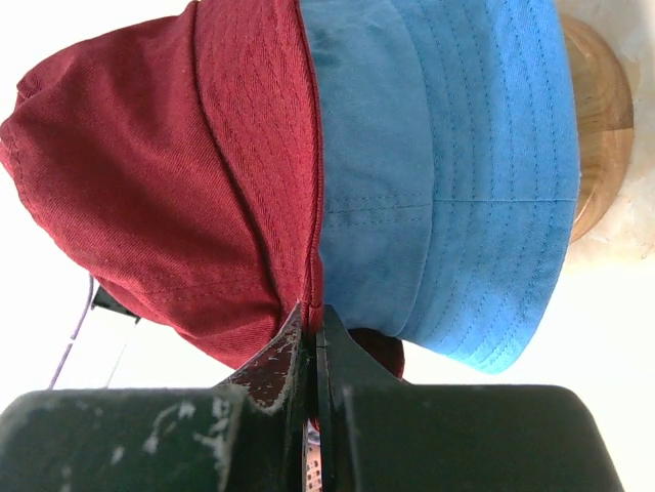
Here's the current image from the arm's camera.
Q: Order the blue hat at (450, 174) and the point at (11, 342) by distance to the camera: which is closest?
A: the blue hat at (450, 174)
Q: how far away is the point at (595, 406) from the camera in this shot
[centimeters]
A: 25.6 cm
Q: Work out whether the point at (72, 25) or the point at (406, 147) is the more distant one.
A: the point at (72, 25)
